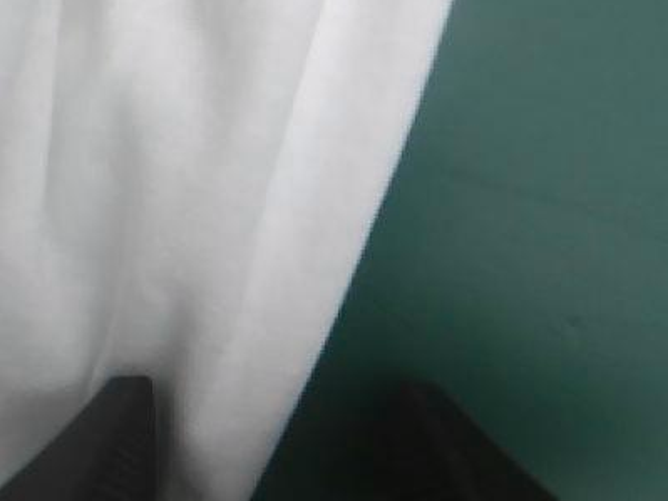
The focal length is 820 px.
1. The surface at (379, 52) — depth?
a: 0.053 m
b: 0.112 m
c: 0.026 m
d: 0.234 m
b
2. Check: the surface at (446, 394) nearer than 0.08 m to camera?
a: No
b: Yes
a
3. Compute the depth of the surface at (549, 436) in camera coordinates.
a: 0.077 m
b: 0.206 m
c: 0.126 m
c
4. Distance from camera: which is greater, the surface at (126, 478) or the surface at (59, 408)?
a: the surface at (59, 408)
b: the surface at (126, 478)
a
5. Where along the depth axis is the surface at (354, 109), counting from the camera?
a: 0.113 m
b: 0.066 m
a
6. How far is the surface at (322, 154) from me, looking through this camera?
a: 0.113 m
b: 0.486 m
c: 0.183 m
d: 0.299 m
a
